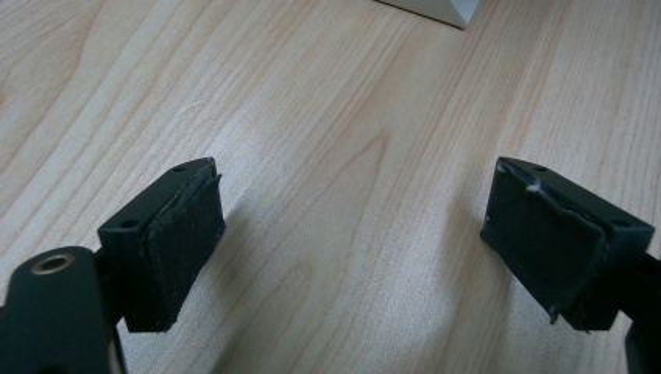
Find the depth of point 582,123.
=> I'd estimate 11.6cm.
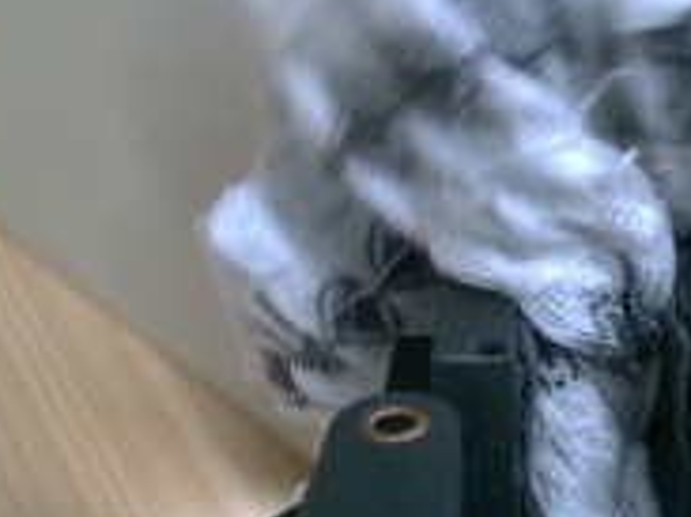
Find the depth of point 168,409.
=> I'd estimate 18.2cm.
